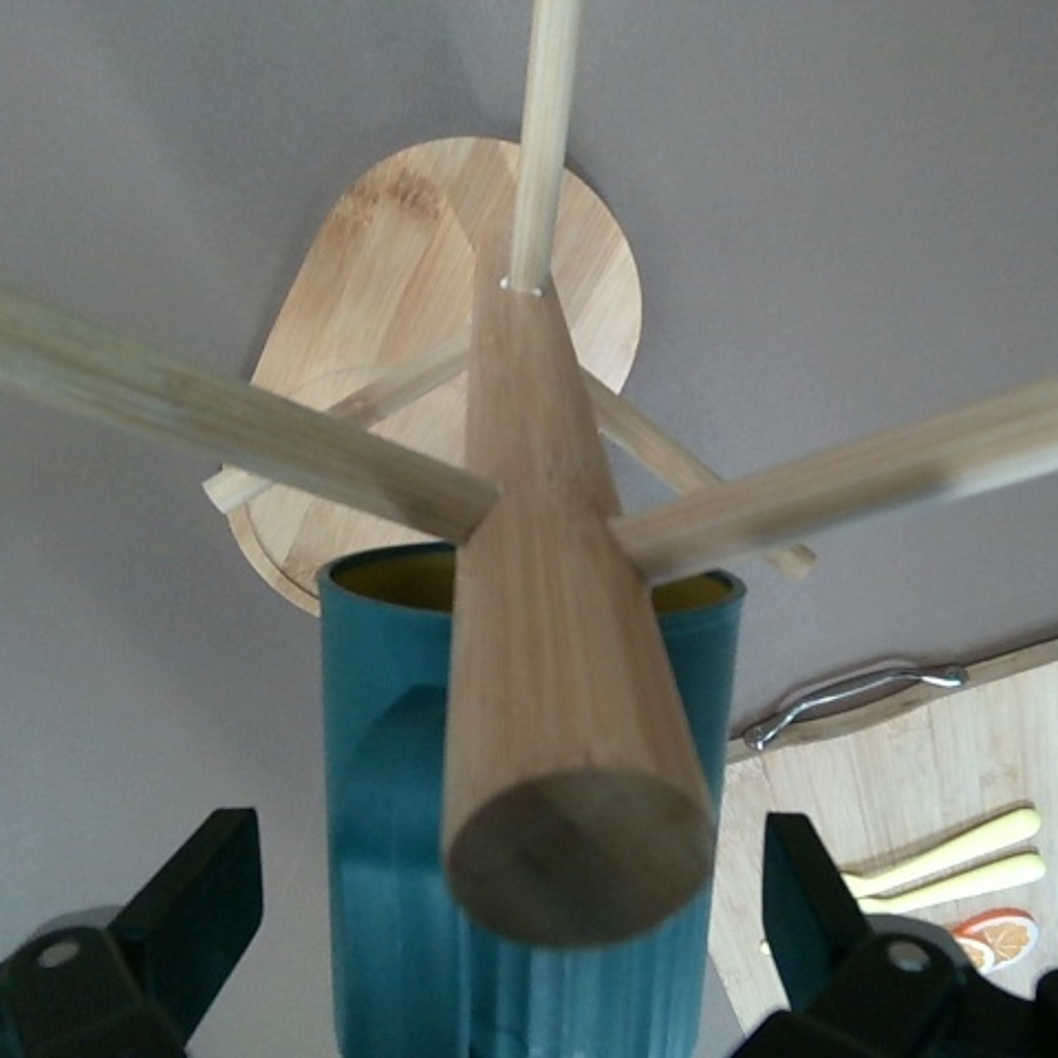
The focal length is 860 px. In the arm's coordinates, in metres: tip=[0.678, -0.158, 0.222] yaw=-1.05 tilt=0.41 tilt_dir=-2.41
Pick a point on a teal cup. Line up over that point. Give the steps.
Teal cup: pixel (428, 981)
Spot straight below the gripper: (488, 436)
Offset right in the image ≈ -0.013 m
Offset up in the image ≈ 0.022 m, after correcting for the viewing angle (in raw pixels, the point is below the landing spot)
Image right, in the arm's axes = (cos(yaw), sin(yaw)) = (cos(-1.05), sin(-1.05)) = (0.498, -0.867)
Image up, in the arm's axes = (-sin(yaw), cos(yaw)) = (0.867, 0.498)
Move = offset right × image right + offset up × image up = -0.013 × (0.498, -0.867) + 0.022 × (0.867, 0.498) = (0.013, 0.022) m
Target = tip + move = (0.678, -0.158) + (0.013, 0.022) = (0.691, -0.136) m
Distance to move = √(0.013² + 0.022²) = 0.026 m
Already lined up (within 0.02 m)? 0.026 ≥ 0.02, so no
